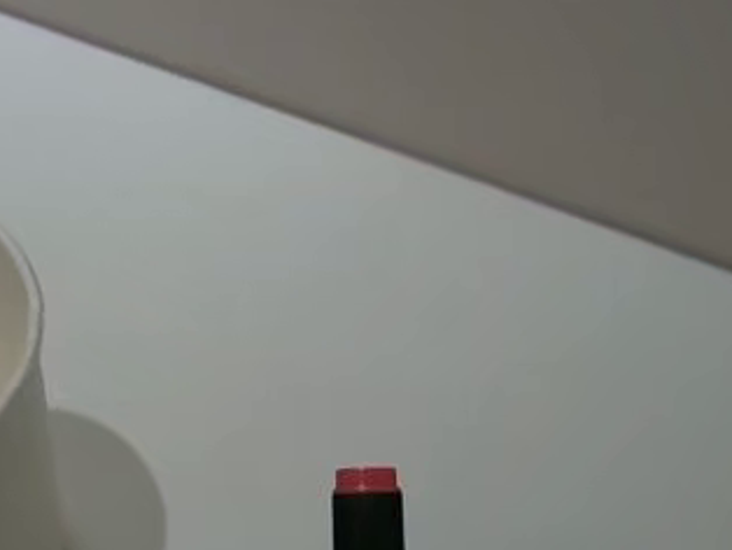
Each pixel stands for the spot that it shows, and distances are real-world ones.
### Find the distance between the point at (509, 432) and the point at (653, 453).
approximately 5.0 centimeters

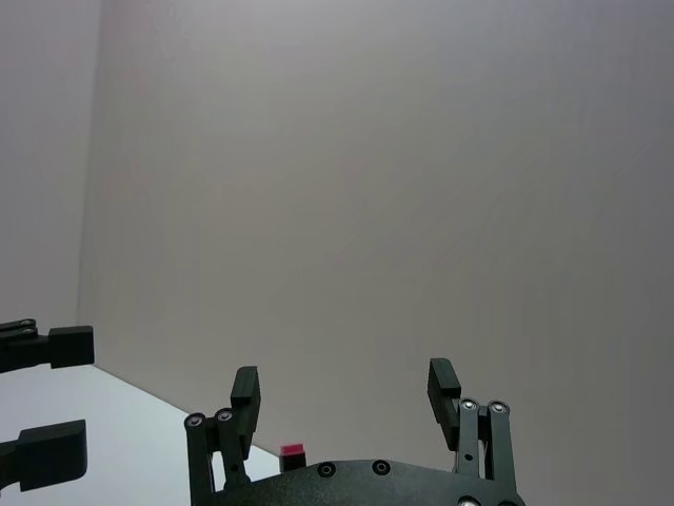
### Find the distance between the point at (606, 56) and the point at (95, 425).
approximately 66.1 centimeters

